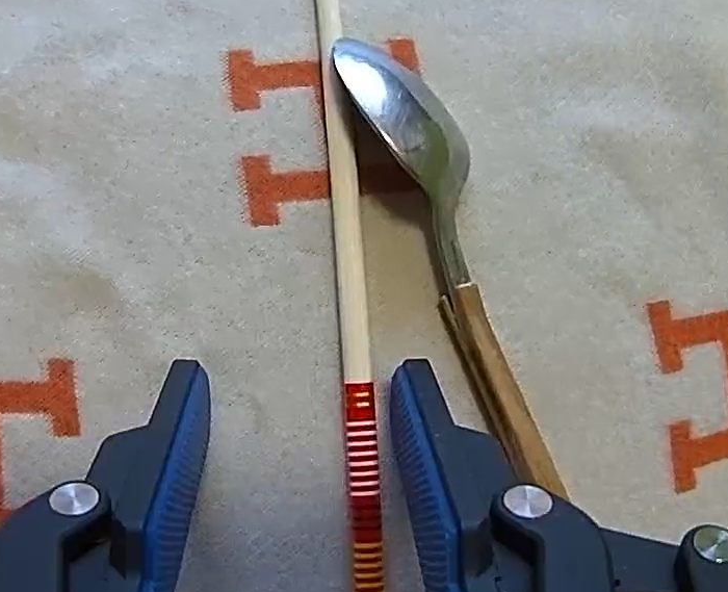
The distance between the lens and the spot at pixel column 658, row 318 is 0.140 m.
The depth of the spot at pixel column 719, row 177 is 0.148 m.
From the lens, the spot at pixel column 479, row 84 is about 0.147 m away.
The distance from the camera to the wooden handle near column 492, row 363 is 0.130 m.
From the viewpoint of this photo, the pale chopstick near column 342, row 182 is 0.138 m away.
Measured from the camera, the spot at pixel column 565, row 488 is 0.128 m away.
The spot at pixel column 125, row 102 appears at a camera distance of 0.139 m.
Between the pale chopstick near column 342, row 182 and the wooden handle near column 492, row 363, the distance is 0.050 m.
